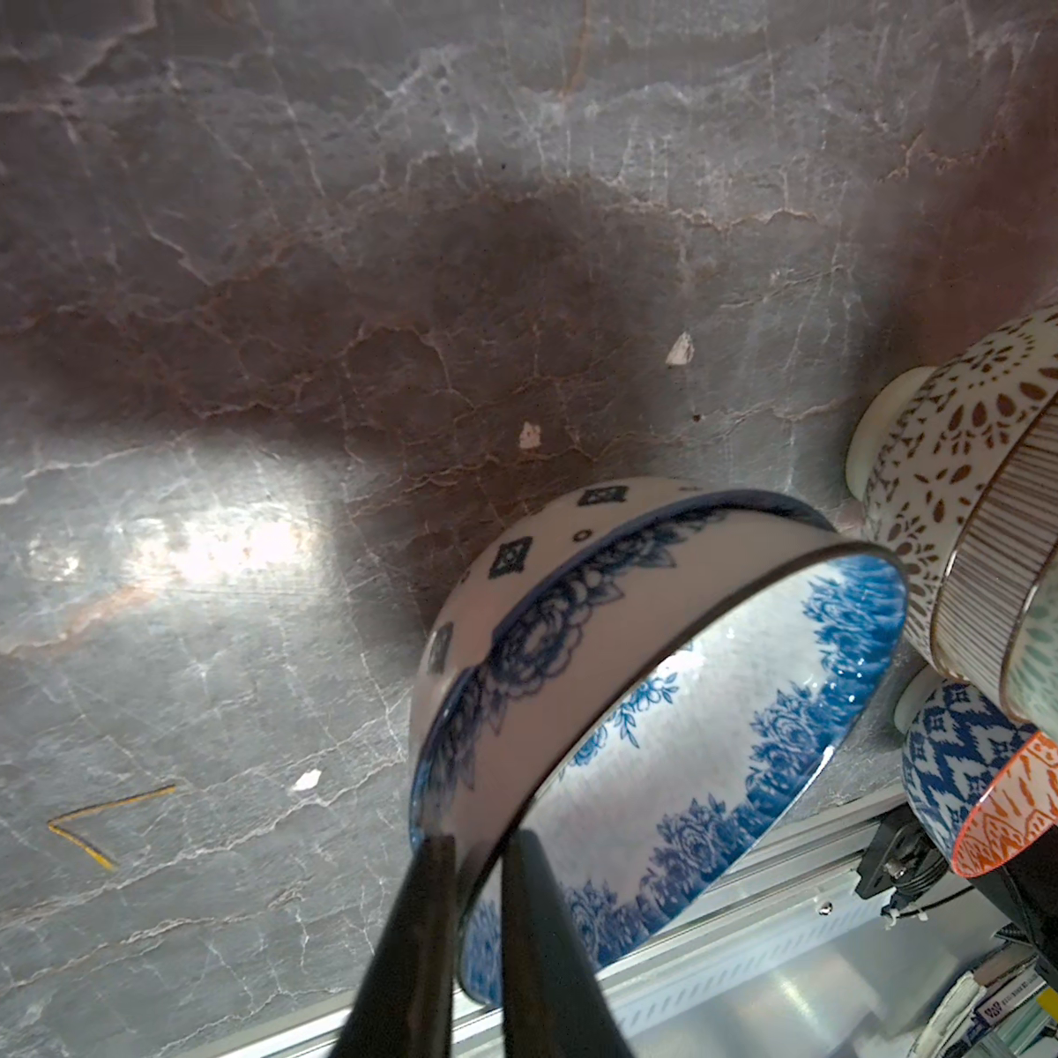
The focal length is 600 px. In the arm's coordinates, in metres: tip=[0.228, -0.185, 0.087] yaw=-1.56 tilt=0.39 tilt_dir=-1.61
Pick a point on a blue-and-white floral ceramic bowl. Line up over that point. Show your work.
Blue-and-white floral ceramic bowl: at (665, 637)
Spot straight below the gripper: (446, 781)
Offset right in the image ≈ 0.028 m
Offset up in the image ≈ 0.035 m
Image right, in the arm's axes = (cos(yaw), sin(yaw)) = (cos(-1.56), sin(-1.56)) = (0.011, -1.000)
Image up, in the arm's axes = (-sin(yaw), cos(yaw)) = (1.000, 0.011)
Move = offset right · image right + offset up · image up = 0.028 · (0.011, -1.000) + 0.035 · (1.000, 0.011) = (0.035, -0.028) m
Goal = tip + move = (0.228, -0.185) + (0.035, -0.028) = (0.263, -0.213) m
Length of the move = √(0.035² + (-0.028)²) = 0.045 m
Lined up to begin with (within 0.02 m)? 0.045 ≥ 0.02, so no
